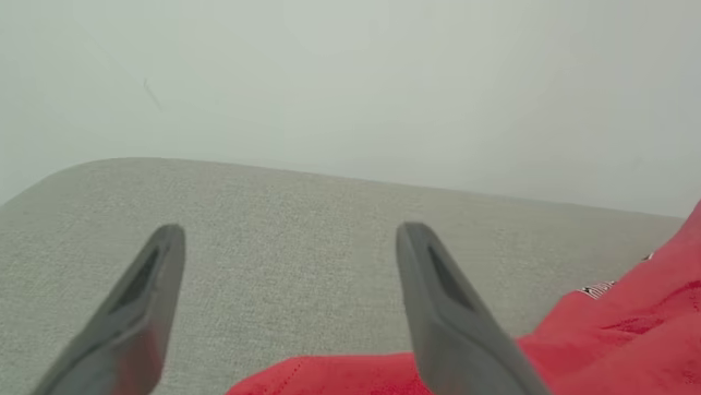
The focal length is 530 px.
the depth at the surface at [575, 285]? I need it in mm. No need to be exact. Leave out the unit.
350

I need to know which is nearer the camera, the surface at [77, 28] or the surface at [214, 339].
surface at [214, 339]

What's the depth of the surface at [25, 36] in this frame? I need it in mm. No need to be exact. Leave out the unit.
614

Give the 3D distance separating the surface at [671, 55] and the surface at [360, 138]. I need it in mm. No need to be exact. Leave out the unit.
337

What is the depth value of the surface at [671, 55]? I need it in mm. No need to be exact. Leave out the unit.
594

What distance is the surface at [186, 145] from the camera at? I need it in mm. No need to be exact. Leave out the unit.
656

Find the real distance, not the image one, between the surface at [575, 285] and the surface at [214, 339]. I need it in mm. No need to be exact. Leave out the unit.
230

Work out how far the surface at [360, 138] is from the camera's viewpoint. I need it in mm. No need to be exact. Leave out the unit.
644

